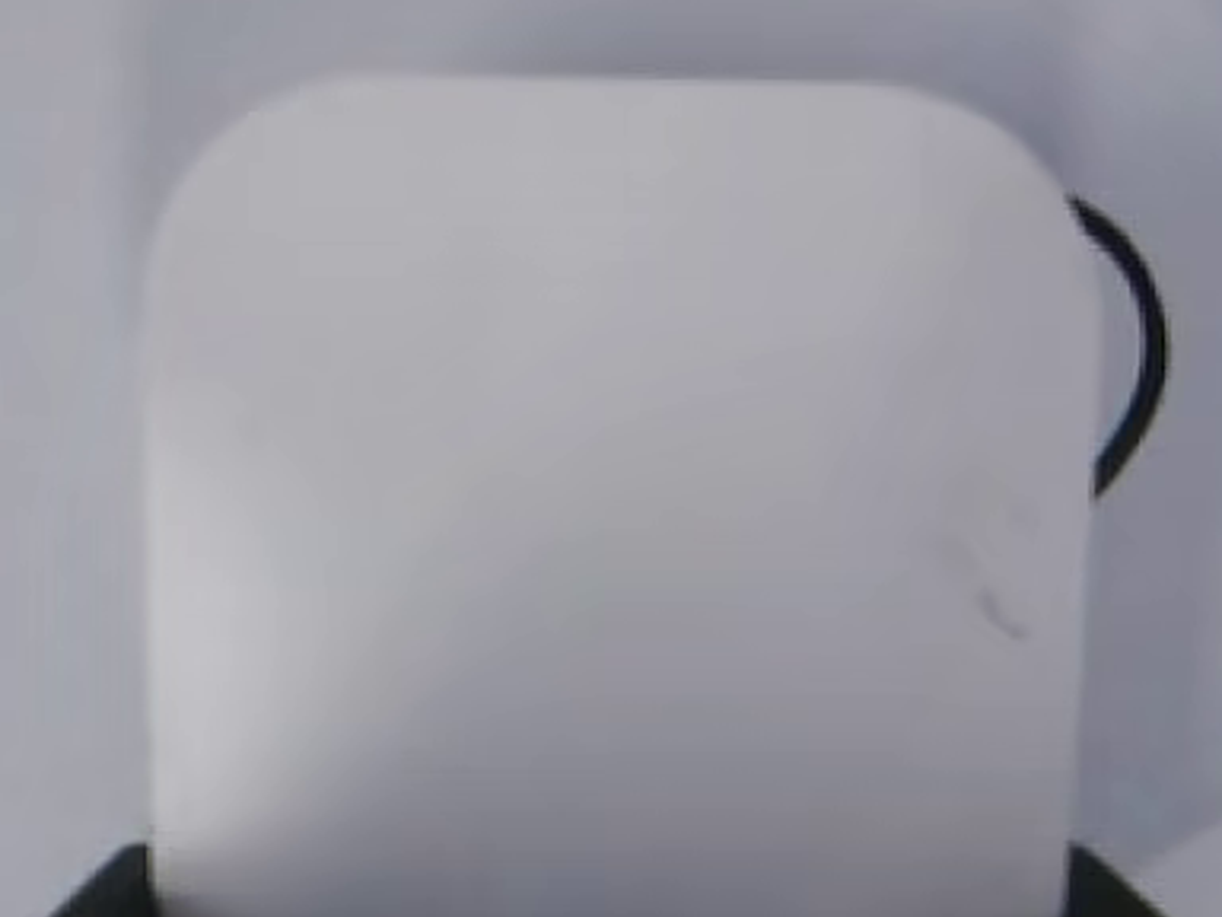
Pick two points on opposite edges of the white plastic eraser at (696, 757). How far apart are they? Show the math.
Actual size ≈ 5.9 cm
Edge pixels: (154, 757), (1070, 757)
Size in the image = 1070 − 154 = 916 px
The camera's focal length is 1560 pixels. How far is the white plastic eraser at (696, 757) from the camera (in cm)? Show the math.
Distance from the camera = focal length × actual size ÷ size in the image = 1560 × 5.9 ÷ 916 = 10.0 cm
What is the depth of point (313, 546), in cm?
9.8
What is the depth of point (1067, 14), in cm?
12.6
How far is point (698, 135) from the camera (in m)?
0.096
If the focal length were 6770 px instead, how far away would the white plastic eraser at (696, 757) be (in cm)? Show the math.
Distance from the camera = focal length × actual size ÷ size in the image = 6770 × 5.9 ÷ 916 = 43.6 cm
